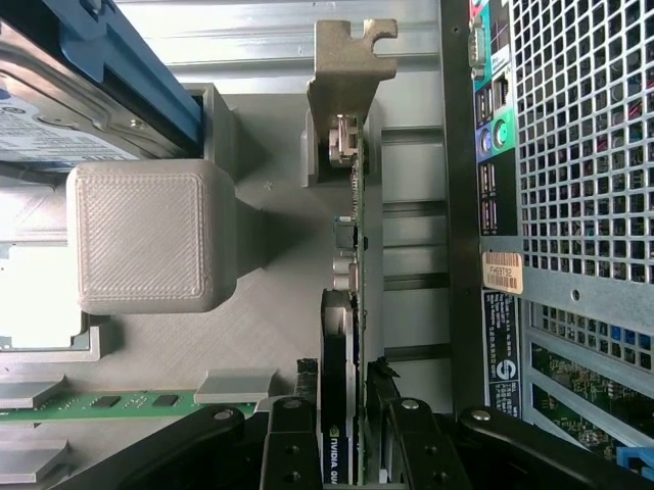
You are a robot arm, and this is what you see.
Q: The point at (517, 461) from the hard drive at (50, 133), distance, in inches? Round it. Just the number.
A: 6
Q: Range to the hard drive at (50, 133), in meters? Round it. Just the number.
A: 0.13
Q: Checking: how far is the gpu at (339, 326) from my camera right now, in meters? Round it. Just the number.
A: 0.14
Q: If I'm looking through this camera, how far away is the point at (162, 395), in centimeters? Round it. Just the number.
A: 21
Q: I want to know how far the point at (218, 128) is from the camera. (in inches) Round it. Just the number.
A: 7
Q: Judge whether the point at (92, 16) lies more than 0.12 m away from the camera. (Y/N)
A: N
